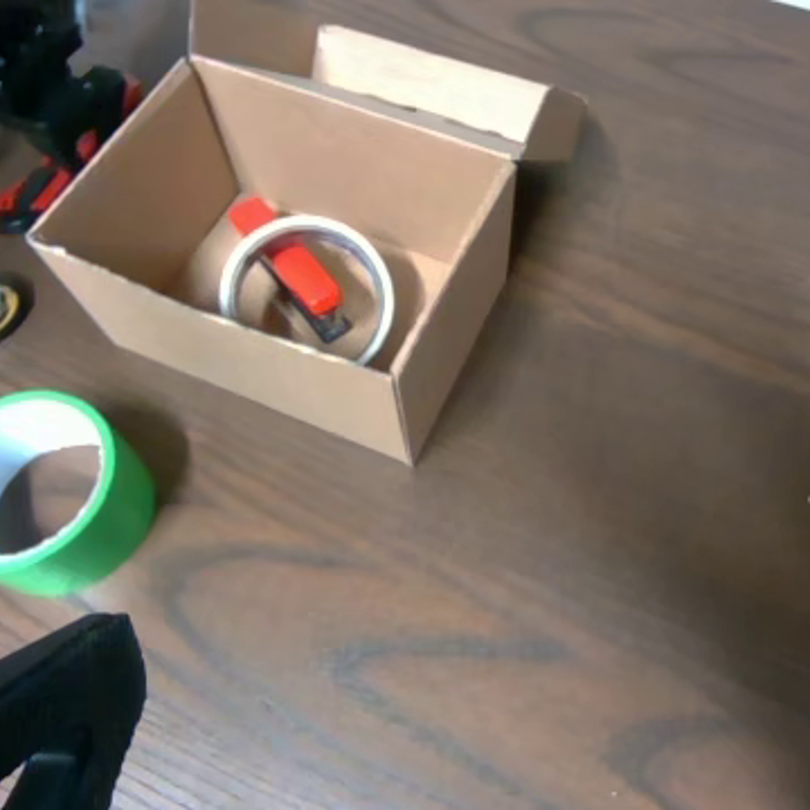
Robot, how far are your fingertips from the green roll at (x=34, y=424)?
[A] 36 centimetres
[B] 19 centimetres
A

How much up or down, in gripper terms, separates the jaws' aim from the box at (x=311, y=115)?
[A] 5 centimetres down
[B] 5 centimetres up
B

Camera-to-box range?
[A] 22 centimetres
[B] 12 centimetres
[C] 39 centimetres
C

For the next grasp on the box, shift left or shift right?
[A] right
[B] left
B

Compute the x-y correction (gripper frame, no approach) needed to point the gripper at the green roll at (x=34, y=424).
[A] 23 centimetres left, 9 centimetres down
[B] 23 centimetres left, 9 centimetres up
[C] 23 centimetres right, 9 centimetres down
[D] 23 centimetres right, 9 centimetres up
A

